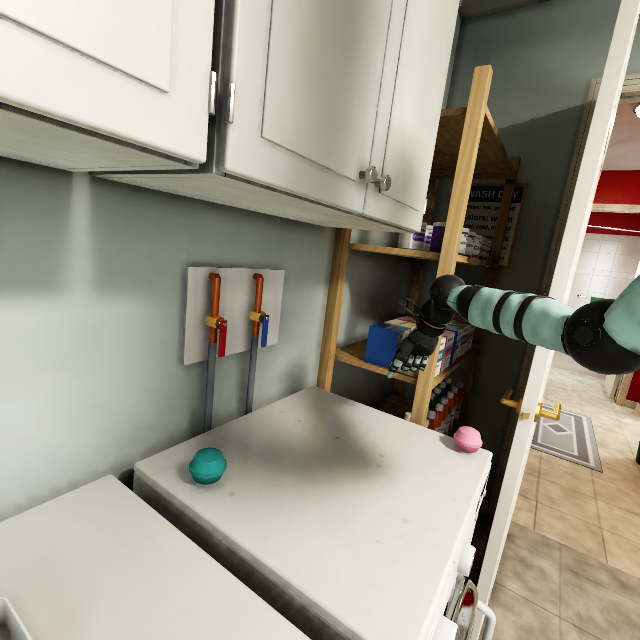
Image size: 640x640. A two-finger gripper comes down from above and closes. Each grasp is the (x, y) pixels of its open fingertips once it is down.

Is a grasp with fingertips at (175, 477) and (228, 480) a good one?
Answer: No

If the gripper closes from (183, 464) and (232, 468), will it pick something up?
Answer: Yes

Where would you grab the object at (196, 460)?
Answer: [[187, 478], [230, 461]]

